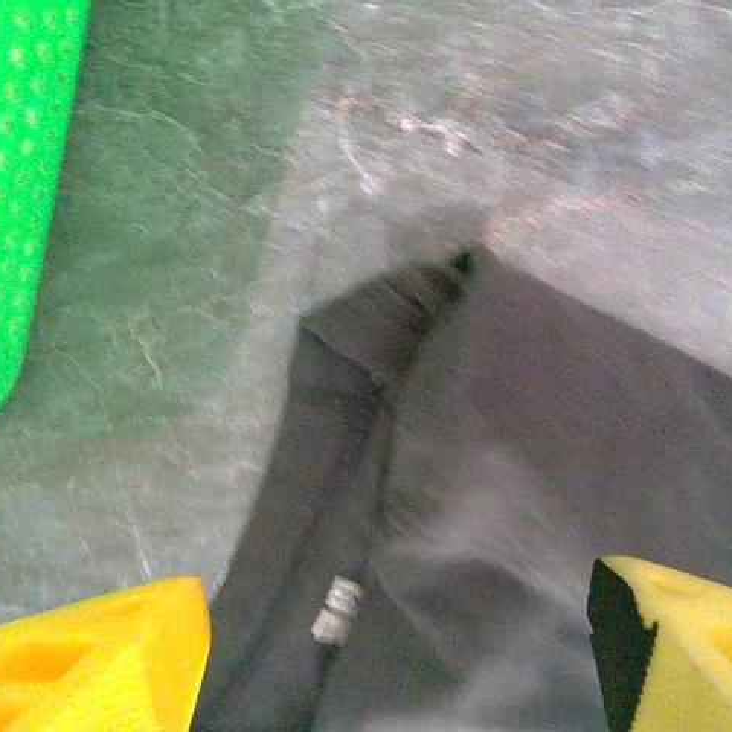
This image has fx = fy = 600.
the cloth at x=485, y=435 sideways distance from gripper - Right by 0.026 meters.
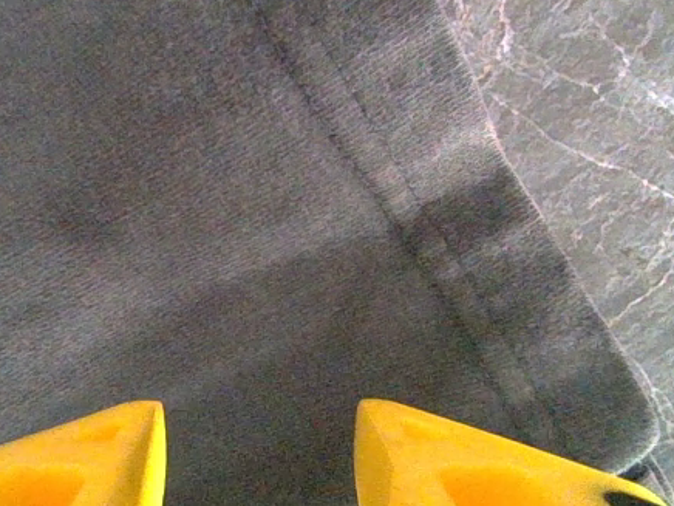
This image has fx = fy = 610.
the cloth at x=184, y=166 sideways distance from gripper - Left by 0.012 meters.
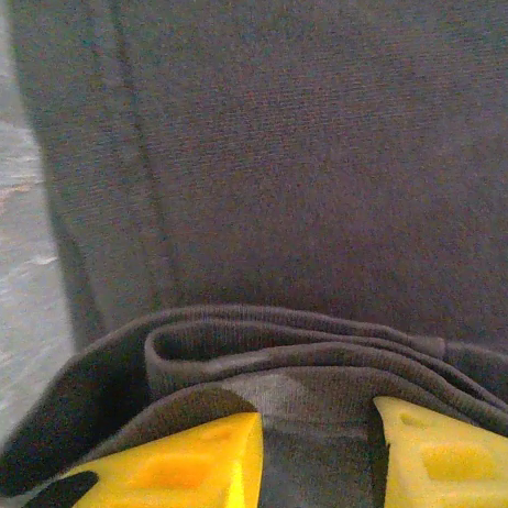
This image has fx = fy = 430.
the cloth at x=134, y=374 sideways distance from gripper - Left by 0.042 meters.
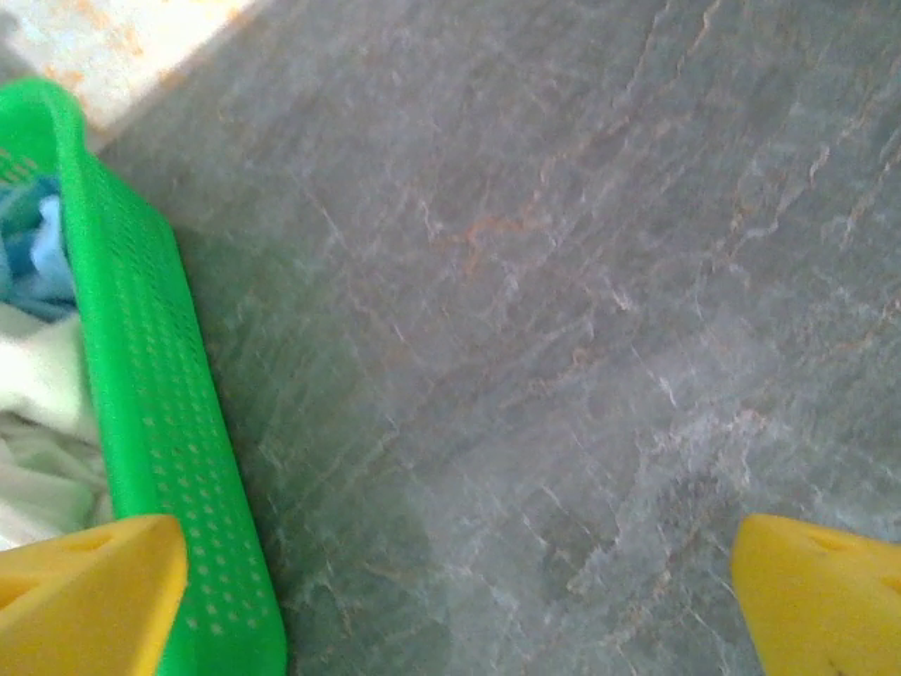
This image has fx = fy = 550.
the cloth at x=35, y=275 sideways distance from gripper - Left by 0.191 meters.
